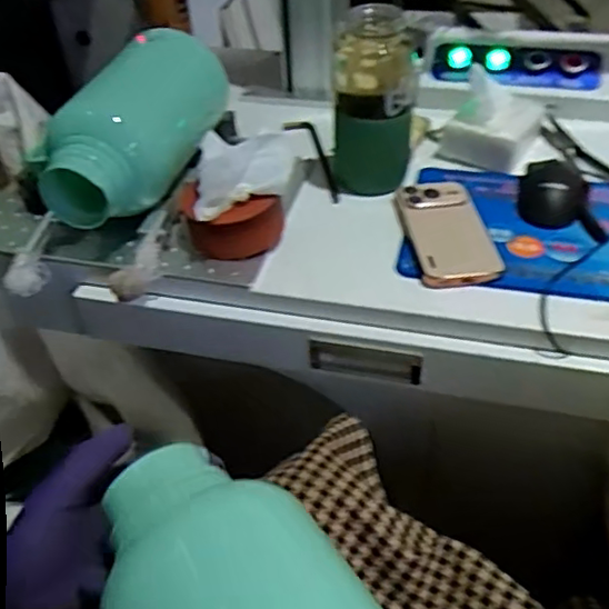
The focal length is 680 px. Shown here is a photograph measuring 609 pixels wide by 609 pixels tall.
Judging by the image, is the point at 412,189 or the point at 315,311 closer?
the point at 315,311

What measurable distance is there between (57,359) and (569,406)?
0.778 m

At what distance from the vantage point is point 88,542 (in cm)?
42.3

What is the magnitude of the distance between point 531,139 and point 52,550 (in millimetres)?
677

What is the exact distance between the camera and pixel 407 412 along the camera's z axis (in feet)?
2.245

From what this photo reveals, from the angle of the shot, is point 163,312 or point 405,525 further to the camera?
point 163,312

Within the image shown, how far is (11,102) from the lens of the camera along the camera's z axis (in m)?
1.081

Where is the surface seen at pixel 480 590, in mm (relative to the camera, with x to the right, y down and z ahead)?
(133, 216, 519)

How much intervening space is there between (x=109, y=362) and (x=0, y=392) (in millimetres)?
176

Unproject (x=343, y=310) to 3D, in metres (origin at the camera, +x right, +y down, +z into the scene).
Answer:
(0.037, 0.006, 0.638)

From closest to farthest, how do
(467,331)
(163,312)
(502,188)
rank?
1. (467,331)
2. (163,312)
3. (502,188)

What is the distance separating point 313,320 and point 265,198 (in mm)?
127

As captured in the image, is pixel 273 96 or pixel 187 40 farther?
pixel 273 96

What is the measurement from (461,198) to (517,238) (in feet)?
0.238

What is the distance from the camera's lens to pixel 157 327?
68.8 centimetres

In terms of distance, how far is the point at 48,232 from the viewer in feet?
2.293

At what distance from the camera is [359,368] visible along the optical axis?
0.657m

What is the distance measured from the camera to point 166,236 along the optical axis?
674mm

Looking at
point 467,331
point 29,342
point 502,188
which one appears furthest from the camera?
point 29,342

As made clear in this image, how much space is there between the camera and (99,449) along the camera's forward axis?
43.0cm

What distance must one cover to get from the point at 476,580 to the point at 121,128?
49.5 centimetres

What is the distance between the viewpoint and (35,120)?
41.18 inches

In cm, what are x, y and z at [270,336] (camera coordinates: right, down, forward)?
(-3.3, 3.0, 65.7)
